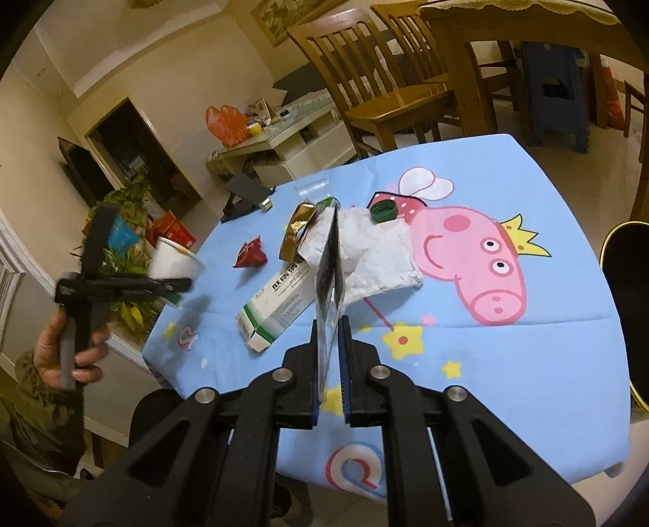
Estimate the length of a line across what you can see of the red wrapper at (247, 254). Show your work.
Real size ≈ 3.4 cm
Edge pixels: (244, 243), (252, 267)
Size in pixels = √((252 - 244)² + (267 - 243)²) = 25 px
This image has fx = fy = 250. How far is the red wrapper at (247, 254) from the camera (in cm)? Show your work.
Depth = focal length × real size / size in pixels = 250 × 3.4 / 25 = 34.0 cm
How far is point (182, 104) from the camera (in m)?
2.45
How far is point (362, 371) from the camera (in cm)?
8.2
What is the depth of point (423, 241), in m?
0.23
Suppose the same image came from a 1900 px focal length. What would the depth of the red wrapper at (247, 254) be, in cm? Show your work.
Depth = focal length × real size / size in pixels = 1900 × 3.4 / 25 = 258.4 cm
